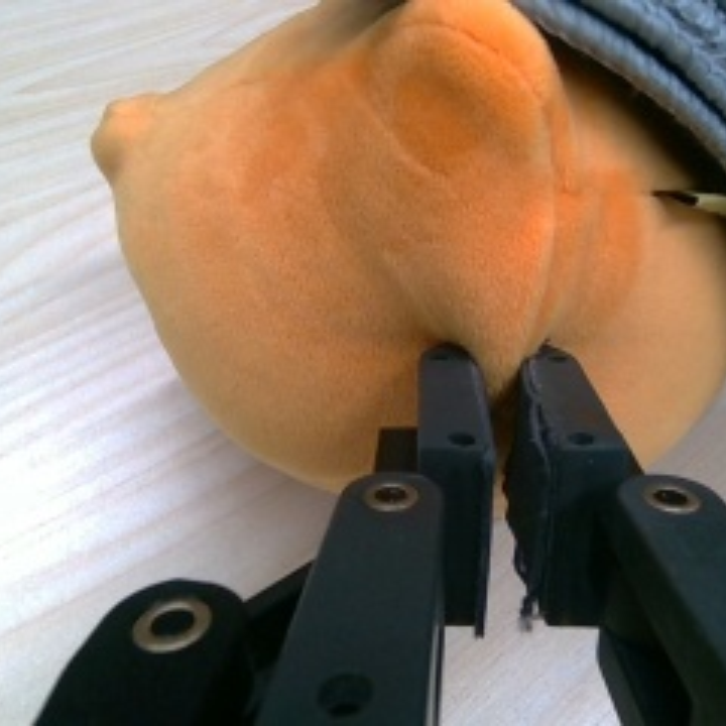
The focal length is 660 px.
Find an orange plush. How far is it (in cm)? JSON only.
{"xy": [385, 189], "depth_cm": 9.7}
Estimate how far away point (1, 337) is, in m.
0.187
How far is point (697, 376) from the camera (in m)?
0.124
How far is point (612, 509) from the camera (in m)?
0.073
